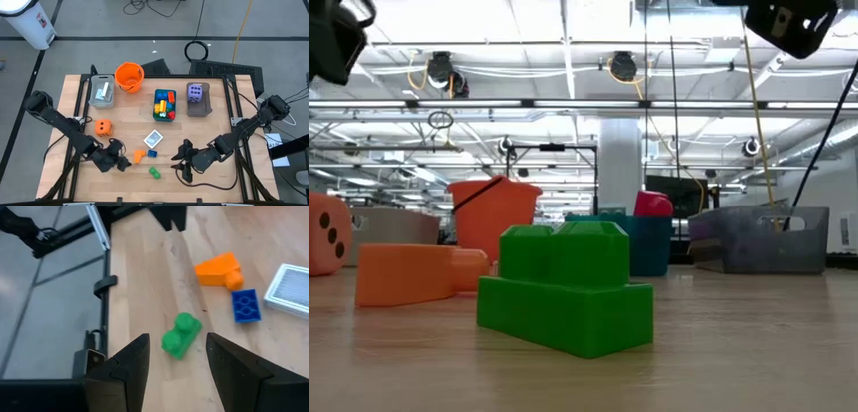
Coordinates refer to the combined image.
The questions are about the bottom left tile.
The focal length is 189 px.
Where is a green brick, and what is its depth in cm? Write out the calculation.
Pixel: (180, 336)
Edges: (168, 353), (192, 316)
Apparent size = sqrt((192 - 168)^2 + (353 - 316)^2) = 44 px
Physical size ≈ 6.2 cm
Distance from the camera = focal length * physical size / apparent size = 189 * 6.2 / 44 = 26.6 cm
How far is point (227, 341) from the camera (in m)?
0.091
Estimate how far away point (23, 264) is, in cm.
247.1
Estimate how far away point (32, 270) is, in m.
2.309
